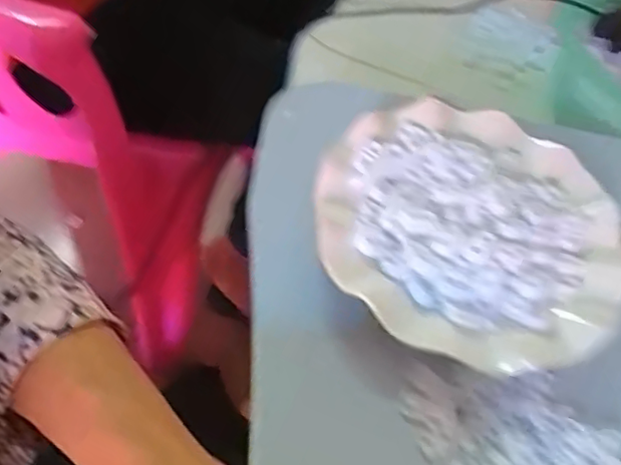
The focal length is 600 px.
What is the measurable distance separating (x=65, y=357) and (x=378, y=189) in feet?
0.61

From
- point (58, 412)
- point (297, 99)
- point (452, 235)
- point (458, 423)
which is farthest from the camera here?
point (297, 99)

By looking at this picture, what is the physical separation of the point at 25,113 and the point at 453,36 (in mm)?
513

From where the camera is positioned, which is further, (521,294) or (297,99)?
(297,99)

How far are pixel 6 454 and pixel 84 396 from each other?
172 mm

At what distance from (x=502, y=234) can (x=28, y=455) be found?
12.77 inches

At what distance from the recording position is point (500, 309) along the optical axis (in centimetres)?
31.3

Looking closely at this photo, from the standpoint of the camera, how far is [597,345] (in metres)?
0.31

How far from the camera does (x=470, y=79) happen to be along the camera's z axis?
0.61 metres

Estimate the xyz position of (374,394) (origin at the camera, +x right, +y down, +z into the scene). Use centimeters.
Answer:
(3.2, 8.0, 29.3)

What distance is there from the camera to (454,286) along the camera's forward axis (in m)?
0.31

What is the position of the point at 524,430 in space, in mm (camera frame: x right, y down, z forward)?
(105, 98, 290)

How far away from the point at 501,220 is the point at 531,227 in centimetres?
2.0

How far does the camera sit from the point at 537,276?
1.068ft

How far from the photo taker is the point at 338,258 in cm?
31.3

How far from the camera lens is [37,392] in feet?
0.87

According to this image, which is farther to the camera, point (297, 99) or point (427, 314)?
point (297, 99)

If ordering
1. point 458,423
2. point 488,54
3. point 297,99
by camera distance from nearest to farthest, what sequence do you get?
point 458,423
point 297,99
point 488,54

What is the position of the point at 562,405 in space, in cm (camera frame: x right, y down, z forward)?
(12.9, 8.8, 29.9)

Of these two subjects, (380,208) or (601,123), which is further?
(601,123)

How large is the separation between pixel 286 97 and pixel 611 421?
10.97 inches

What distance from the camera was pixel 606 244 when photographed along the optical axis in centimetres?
34.6

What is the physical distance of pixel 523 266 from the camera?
0.32 m
